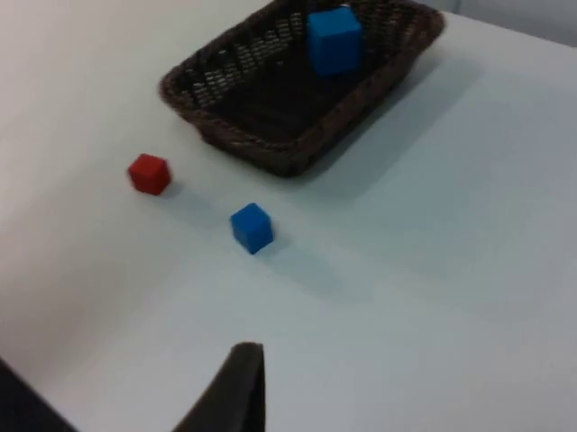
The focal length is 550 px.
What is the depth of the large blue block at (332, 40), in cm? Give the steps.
Real size: about 6.0 cm
Endpoints: (308, 40), (361, 40)
Apparent size = 361 - 308 = 53 px
Distance = focal length * real size / apparent size = 550 * 6.0 / 53 = 62.3 cm
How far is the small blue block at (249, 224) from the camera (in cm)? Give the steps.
Real size: about 4.0 cm
Endpoints: (240, 210), (264, 246)
Apparent size = sqrt((264 - 240)^2 + (246 - 210)^2) = 43 px
Distance = focal length * real size / apparent size = 550 * 4.0 / 43 = 51.2 cm
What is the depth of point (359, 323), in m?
0.45
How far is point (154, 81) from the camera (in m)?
0.69
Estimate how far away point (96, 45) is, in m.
0.76
